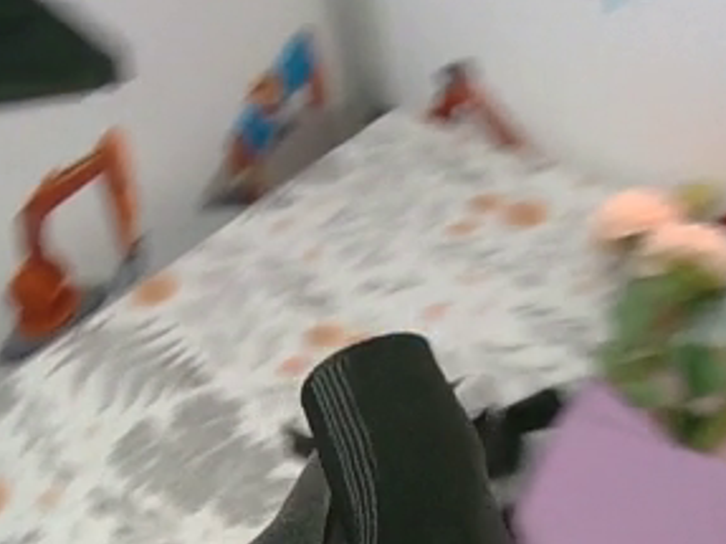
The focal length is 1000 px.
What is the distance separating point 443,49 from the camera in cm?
97.2

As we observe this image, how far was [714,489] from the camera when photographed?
57.7cm

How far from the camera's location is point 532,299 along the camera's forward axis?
0.786 metres

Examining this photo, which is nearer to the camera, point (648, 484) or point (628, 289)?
point (648, 484)

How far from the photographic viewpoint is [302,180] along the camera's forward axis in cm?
97.3

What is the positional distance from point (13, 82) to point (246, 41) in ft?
2.137

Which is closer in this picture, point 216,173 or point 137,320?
point 137,320

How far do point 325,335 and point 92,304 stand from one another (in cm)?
27.5

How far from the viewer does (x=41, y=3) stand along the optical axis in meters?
0.336

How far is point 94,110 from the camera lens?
0.876 meters

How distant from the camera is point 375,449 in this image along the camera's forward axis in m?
0.103

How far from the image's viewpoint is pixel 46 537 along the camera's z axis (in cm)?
68.8

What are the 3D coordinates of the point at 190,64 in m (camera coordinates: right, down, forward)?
(-0.158, -0.189, 0.930)

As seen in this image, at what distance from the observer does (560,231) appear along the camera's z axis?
84.4cm

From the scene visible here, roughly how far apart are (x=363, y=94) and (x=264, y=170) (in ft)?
0.461

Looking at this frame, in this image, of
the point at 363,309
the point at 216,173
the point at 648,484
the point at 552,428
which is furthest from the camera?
the point at 216,173

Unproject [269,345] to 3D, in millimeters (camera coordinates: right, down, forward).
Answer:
(-75, 60, 800)

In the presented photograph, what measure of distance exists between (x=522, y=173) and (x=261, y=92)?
27.3 centimetres

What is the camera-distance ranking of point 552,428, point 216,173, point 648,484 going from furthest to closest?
point 216,173, point 552,428, point 648,484

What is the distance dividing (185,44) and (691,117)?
1.463ft

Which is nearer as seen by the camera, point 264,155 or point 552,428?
point 552,428

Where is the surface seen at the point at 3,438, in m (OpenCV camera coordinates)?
(-0.281, 0.131, 0.771)

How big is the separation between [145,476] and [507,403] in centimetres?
26.7
